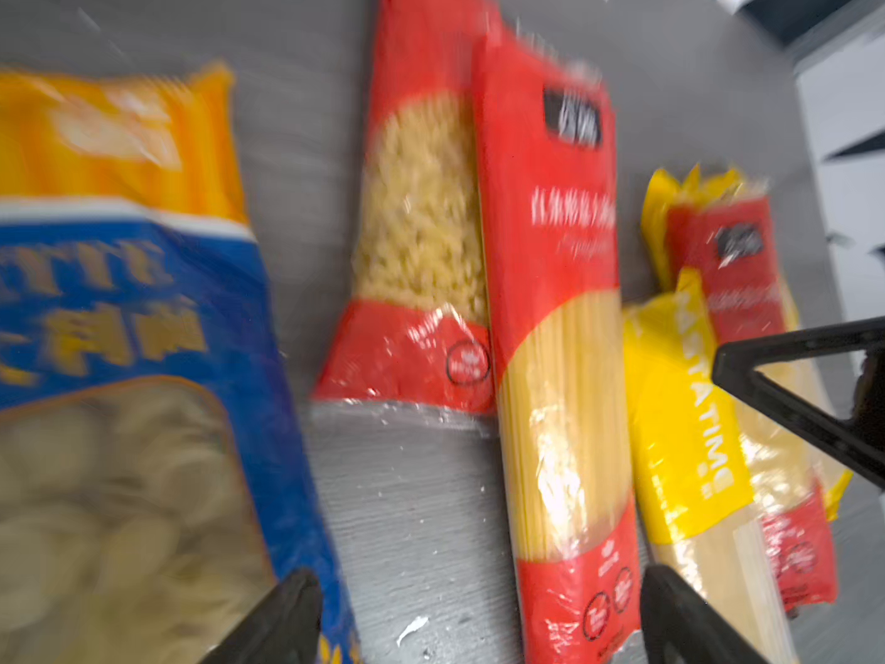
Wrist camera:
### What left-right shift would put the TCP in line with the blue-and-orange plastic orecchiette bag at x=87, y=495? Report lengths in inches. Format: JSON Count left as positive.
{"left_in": 3.7}

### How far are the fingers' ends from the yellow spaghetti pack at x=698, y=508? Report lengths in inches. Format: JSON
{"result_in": 8.7}

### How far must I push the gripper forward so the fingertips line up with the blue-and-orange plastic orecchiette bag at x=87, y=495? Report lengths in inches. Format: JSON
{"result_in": 0.5}

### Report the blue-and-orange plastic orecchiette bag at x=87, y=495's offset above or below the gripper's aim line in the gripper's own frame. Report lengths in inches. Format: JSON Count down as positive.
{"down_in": -0.6}

